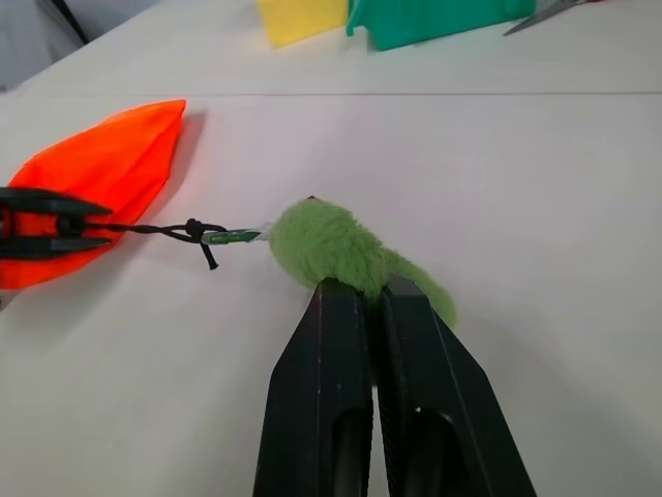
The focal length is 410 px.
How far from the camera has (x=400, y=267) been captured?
0.101 meters

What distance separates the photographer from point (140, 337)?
21.8cm

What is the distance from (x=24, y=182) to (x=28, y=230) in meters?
0.071

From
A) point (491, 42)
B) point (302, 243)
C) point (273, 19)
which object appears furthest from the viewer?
point (273, 19)

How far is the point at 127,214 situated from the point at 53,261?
0.057 metres

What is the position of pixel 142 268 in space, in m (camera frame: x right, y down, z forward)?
(-0.116, 0.013, 0.256)

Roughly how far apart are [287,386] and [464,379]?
0.028 meters

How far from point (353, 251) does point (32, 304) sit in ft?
0.863

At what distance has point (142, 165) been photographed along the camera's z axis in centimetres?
31.3

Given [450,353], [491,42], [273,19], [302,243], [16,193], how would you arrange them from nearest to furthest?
1. [450,353]
2. [302,243]
3. [16,193]
4. [491,42]
5. [273,19]

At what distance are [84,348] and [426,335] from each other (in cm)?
22.1

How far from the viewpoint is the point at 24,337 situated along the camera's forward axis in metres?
0.244

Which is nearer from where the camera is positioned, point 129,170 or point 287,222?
point 287,222

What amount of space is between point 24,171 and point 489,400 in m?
0.357

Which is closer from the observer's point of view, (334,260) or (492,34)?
(334,260)

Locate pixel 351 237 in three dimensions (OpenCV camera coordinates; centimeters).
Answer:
(0.6, -0.2, 9.2)

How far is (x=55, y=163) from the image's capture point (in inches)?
12.30

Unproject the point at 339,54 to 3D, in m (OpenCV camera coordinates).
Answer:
(0.013, -0.189, 0.398)

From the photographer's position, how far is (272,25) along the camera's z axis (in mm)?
450

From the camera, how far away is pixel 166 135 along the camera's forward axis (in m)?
0.343

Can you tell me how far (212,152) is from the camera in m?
0.337

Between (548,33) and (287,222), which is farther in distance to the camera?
(548,33)

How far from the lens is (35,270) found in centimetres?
24.7
